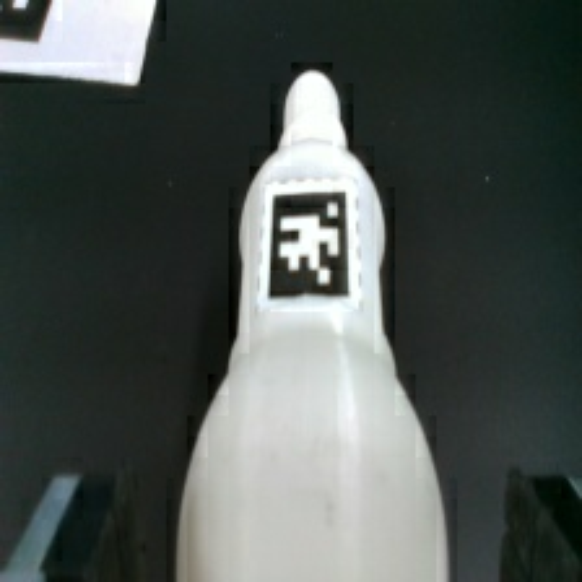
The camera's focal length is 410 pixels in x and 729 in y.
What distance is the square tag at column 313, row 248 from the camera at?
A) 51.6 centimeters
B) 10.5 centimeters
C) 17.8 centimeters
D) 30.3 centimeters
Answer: B)
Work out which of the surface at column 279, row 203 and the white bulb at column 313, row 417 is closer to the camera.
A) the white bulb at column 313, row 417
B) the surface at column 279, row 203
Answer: A)
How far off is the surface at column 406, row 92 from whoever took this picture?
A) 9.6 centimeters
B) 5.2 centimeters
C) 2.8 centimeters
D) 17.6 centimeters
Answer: D)
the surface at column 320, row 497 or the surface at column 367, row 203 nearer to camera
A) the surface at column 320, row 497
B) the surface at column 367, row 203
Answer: A)
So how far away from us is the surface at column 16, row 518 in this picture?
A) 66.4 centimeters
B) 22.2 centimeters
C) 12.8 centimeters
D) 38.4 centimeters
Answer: C)
